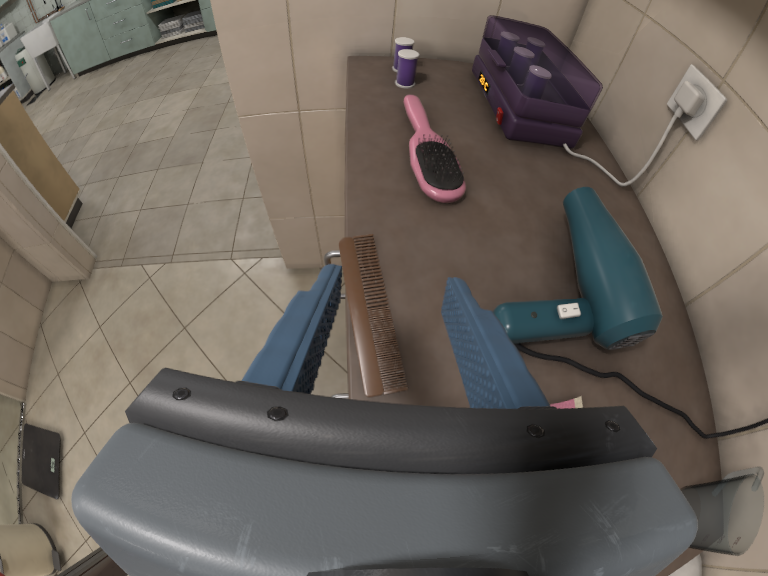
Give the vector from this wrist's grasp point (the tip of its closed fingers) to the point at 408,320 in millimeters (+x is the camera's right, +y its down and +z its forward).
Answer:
(19, 31, 134)

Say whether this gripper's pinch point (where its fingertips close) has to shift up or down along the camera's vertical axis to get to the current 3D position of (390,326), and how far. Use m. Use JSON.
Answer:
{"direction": "down", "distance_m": 0.036}

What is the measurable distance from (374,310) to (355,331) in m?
0.03

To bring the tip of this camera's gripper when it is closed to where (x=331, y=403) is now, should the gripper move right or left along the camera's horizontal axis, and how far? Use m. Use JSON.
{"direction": "left", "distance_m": 0.017}

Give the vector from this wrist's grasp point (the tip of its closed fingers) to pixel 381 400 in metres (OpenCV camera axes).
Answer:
(-0.008, 0.102, 0.097)

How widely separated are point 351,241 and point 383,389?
16.3cm

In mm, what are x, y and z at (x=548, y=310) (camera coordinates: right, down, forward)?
(163, 22, 317)

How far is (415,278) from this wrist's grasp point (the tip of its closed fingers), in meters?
0.16

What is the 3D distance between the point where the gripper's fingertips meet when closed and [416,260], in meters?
0.17

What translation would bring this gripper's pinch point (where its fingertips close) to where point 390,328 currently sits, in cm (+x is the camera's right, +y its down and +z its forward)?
(0.1, 3.8, 12.6)

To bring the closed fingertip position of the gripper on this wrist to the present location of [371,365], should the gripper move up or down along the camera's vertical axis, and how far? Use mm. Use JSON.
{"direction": "down", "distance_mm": 71}

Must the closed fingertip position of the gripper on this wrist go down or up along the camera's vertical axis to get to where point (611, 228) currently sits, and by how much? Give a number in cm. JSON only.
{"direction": "up", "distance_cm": 6.7}

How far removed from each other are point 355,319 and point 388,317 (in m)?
0.03

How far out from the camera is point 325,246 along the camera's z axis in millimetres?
1237

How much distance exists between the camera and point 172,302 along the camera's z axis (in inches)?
49.41

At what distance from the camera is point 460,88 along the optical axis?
21.78 inches

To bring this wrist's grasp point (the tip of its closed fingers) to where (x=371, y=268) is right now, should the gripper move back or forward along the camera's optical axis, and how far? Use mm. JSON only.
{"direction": "forward", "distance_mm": 155}

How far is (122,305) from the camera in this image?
122.8 centimetres

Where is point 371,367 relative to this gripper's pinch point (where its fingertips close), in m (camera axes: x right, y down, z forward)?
(-0.017, 0.072, 0.107)

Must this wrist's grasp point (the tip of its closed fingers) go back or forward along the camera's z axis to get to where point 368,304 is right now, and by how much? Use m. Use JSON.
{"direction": "forward", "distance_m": 0.140}
